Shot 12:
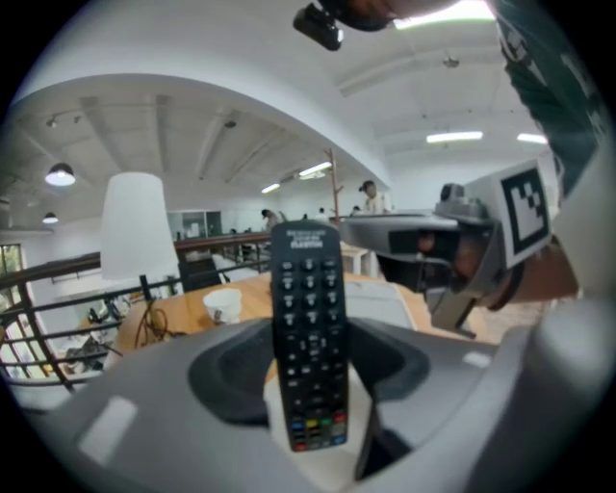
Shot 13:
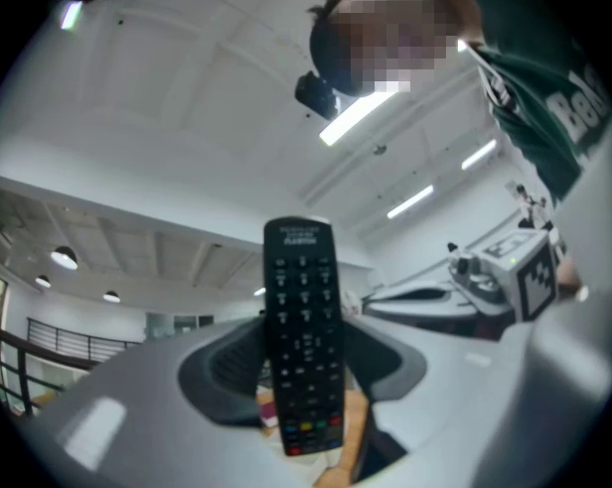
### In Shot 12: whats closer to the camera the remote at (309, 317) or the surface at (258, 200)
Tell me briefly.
The remote at (309, 317), I think.

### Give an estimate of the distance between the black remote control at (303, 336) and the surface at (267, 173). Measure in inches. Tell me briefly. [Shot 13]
About 110.6 inches.

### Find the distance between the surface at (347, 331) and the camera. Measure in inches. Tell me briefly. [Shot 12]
About 3.5 inches from the camera.

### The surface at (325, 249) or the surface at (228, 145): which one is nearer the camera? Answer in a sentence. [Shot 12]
The surface at (325, 249) is closest.

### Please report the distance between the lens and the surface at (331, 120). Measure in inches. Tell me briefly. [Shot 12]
Roughly 62.3 inches from the viewpoint.

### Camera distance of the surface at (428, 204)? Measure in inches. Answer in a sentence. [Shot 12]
The depth is 127.9 inches.

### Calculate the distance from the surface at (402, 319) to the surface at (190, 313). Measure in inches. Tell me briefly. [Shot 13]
268.5 inches

